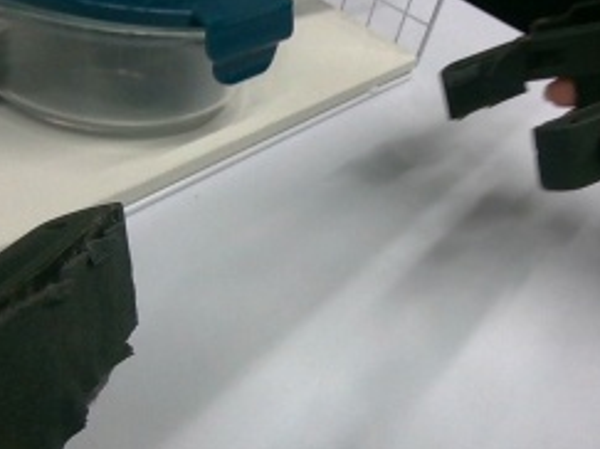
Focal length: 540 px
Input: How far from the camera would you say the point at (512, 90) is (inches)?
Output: 9.0in
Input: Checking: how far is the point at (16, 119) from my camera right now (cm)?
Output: 23.7cm
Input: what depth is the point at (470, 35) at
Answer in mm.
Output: 461mm
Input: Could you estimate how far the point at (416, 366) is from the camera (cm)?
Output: 20.8cm
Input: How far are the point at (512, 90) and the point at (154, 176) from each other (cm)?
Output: 16.1cm
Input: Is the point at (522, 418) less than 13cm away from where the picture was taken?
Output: nope
